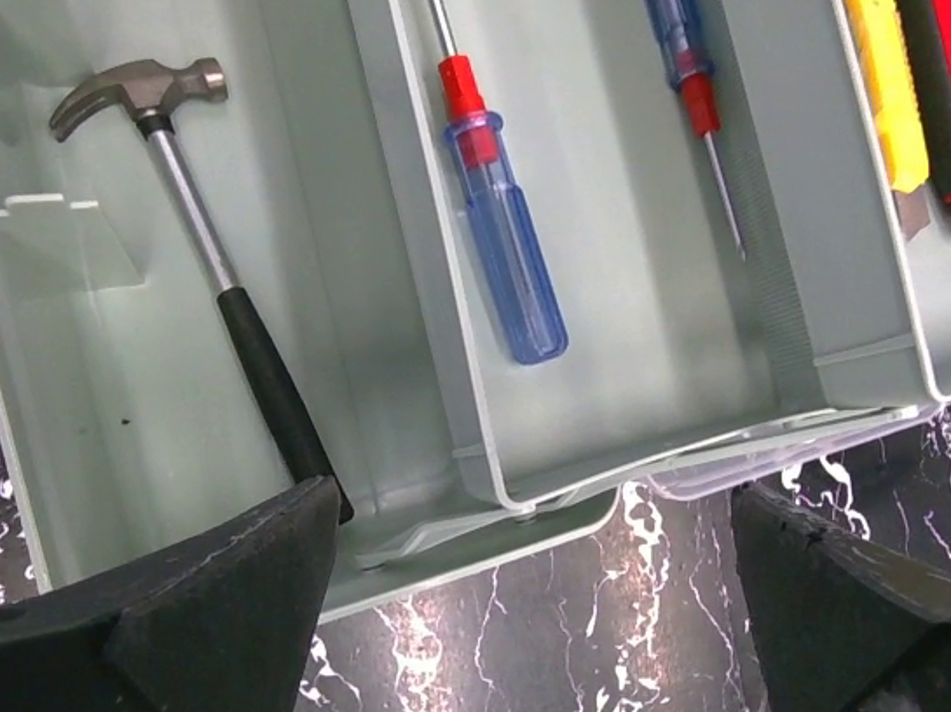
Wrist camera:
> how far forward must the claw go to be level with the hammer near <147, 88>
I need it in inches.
9.5 in
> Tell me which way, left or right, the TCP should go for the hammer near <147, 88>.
left
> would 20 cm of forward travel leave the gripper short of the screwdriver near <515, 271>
no
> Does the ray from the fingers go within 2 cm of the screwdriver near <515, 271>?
no
